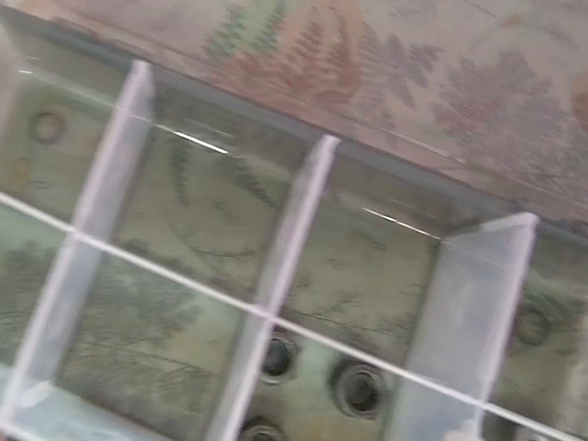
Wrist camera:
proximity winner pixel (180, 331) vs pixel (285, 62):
Pixel (180, 331)
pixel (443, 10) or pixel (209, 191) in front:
Pixel (209, 191)
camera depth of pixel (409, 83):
9.8 inches
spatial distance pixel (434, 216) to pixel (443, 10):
4.1 inches
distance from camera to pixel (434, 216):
8.7 inches
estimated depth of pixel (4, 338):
7.4 inches
